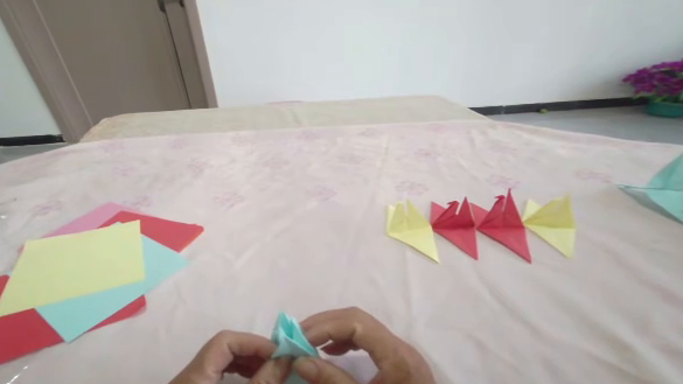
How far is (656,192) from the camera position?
1.884 ft

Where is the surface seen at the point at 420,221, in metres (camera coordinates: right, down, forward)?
(0.098, 0.048, 0.507)

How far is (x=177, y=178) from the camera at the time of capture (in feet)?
2.047

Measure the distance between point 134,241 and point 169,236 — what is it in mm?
47

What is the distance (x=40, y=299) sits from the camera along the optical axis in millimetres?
375

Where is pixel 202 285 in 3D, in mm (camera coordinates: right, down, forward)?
(-159, 140, 412)

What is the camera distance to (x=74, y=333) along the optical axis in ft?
1.132

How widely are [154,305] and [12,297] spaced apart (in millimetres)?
167

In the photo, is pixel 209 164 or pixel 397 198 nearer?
pixel 397 198

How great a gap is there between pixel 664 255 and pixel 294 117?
2.409 ft

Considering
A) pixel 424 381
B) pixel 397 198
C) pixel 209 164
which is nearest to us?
pixel 424 381

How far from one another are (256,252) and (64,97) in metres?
1.950

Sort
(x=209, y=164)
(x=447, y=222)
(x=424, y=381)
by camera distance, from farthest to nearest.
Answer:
1. (x=209, y=164)
2. (x=447, y=222)
3. (x=424, y=381)

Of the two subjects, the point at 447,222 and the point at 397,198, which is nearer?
the point at 447,222

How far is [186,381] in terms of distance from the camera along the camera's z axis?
0.235 meters

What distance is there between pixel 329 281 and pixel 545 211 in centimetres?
31.2

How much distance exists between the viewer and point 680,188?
1.902ft

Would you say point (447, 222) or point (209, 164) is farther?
point (209, 164)

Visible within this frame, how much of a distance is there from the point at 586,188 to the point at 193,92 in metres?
1.921

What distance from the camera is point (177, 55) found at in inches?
70.02

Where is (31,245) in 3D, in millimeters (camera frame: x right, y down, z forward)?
(-423, 100, 452)

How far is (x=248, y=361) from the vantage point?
293 millimetres

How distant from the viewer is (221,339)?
25.6 cm
